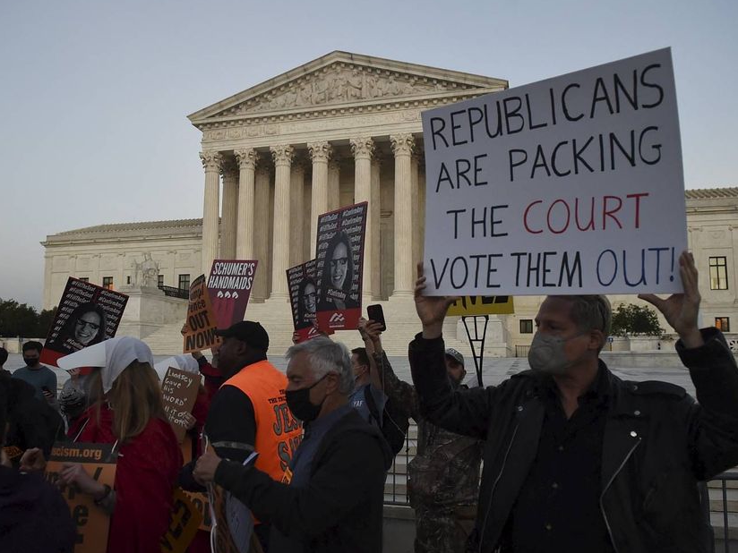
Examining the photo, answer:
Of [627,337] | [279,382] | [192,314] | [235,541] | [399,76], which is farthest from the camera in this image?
[399,76]

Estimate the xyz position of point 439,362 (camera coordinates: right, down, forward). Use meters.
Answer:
(0.29, 0.35, 2.77)

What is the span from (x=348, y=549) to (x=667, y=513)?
111 cm

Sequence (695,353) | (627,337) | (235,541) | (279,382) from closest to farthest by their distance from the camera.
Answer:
(695,353)
(235,541)
(279,382)
(627,337)

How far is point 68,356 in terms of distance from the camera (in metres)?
3.53

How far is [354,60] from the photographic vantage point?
135 feet

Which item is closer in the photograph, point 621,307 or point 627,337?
point 627,337

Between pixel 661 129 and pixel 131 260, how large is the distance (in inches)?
2404

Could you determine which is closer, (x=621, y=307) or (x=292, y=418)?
(x=292, y=418)

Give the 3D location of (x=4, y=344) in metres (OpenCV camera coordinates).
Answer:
(-21.76, 4.09, 40.01)

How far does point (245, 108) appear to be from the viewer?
1698 inches

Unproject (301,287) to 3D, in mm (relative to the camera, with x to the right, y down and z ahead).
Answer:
(-886, 146, 8841)

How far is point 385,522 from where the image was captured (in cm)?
656

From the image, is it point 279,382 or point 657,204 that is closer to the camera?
point 657,204

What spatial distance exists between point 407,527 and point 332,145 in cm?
3717

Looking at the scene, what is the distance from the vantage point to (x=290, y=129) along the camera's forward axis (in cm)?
4216

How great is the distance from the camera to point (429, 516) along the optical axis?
4401mm

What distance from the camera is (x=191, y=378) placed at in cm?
463

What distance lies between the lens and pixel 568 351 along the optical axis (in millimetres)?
2541

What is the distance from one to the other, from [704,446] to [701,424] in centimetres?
8

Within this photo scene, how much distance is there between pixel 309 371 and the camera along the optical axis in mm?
2733

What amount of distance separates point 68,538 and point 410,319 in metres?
33.5

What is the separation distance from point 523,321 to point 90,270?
38.8 m
